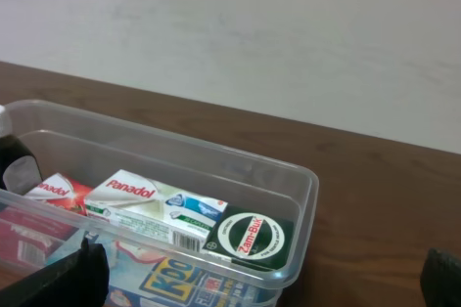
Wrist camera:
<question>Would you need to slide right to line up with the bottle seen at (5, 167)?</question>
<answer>no</answer>
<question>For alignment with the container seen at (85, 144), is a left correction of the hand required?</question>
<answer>yes</answer>
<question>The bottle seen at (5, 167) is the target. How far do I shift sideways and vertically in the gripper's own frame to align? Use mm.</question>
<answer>You'd move 235 mm left and 56 mm down.</answer>
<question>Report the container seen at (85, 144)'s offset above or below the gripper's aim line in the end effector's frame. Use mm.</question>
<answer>It's 55 mm down.</answer>
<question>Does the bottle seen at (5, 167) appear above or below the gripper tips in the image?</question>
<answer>The bottle seen at (5, 167) appears above the gripper tips in the image.</answer>
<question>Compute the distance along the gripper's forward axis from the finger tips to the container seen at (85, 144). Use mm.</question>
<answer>234 mm more.</answer>
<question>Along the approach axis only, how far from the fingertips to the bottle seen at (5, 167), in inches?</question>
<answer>7.1 in forward.</answer>
